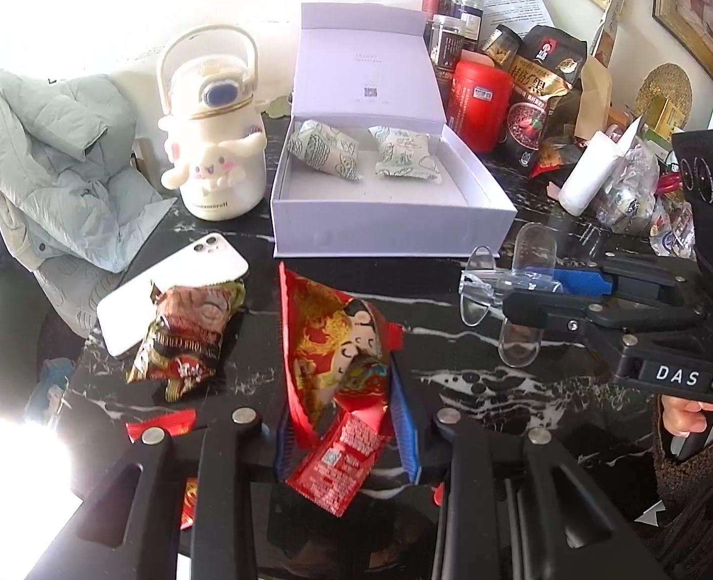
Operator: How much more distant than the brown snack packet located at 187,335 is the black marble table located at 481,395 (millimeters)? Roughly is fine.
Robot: 30mm.
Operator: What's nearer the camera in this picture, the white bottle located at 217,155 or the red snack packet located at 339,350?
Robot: The red snack packet.
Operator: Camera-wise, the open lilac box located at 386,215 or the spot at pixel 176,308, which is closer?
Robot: The spot at pixel 176,308.
